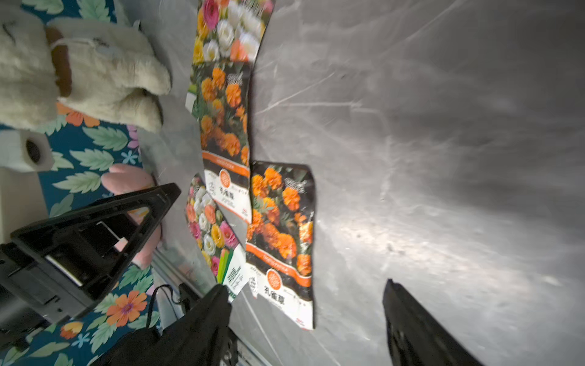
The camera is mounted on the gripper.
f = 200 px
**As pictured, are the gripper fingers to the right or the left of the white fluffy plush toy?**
right

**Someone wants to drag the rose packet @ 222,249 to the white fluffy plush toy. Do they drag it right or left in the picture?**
left

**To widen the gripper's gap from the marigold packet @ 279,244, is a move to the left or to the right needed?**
right

